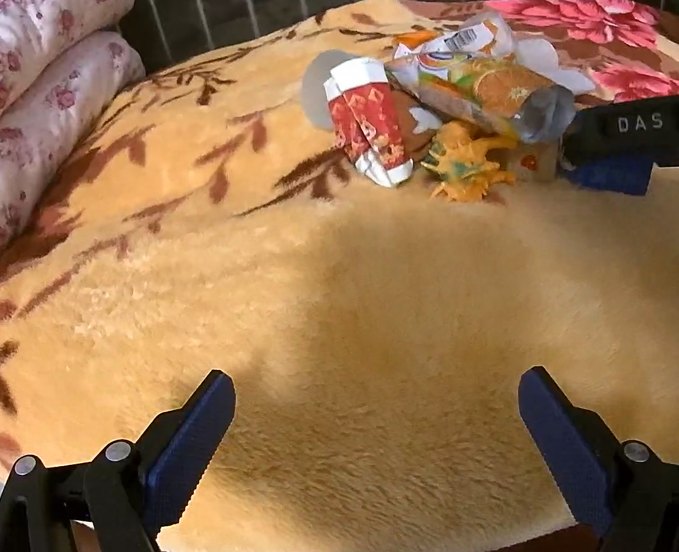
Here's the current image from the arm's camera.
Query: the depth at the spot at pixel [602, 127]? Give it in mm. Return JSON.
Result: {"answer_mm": 132}
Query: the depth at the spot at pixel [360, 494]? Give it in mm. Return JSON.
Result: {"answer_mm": 115}
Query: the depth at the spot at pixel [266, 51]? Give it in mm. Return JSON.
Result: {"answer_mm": 475}
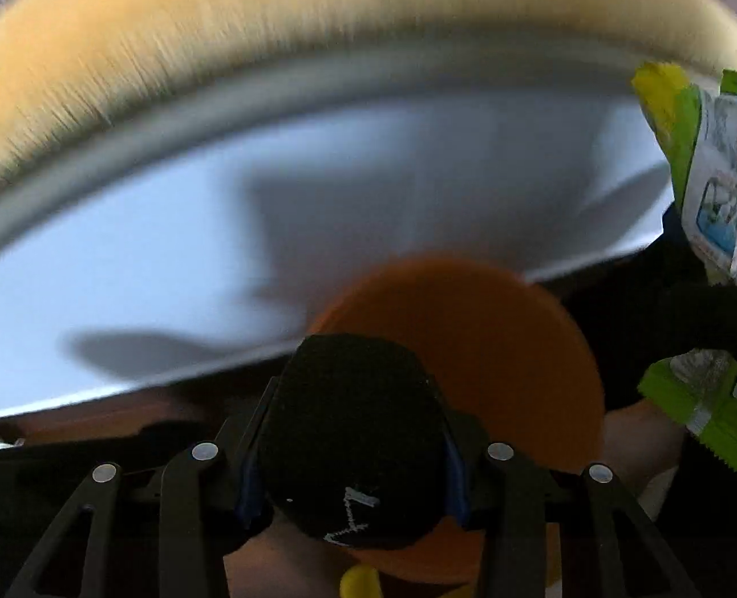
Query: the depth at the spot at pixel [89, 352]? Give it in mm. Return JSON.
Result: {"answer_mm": 253}
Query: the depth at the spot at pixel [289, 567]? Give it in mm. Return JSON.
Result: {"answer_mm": 397}
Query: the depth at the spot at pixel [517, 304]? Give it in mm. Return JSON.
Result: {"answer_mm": 261}
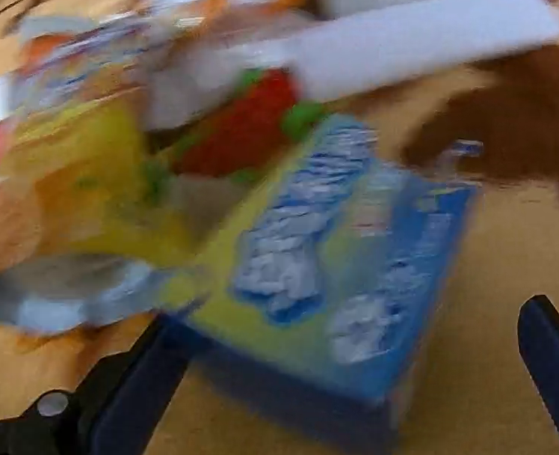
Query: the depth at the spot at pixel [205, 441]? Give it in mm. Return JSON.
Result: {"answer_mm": 125}
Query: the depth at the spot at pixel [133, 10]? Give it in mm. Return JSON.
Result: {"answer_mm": 277}
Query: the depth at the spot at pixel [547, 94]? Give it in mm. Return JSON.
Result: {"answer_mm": 165}
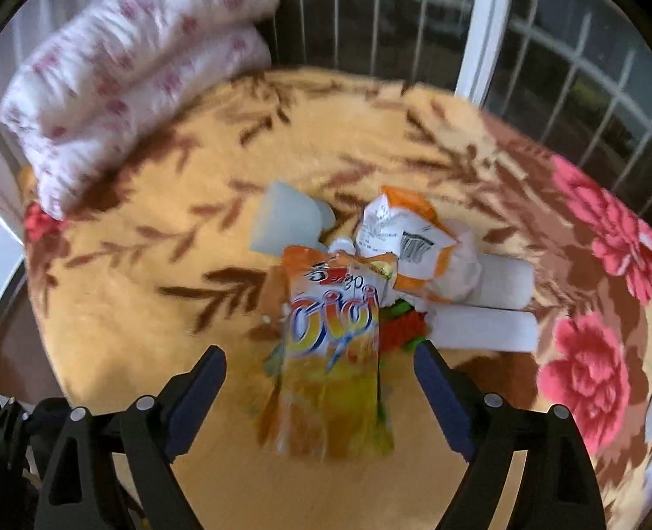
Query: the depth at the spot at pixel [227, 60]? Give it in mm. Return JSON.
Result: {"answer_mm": 391}
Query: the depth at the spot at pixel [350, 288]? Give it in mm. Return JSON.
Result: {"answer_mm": 161}
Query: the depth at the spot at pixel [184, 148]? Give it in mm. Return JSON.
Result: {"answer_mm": 328}
